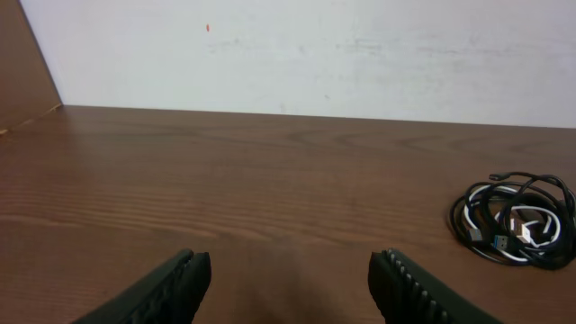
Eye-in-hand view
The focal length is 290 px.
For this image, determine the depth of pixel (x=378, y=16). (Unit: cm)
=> about 50.1 centimetres
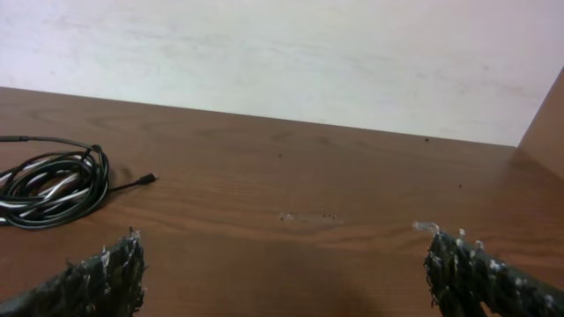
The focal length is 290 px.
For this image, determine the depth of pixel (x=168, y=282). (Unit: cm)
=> about 25.9 centimetres
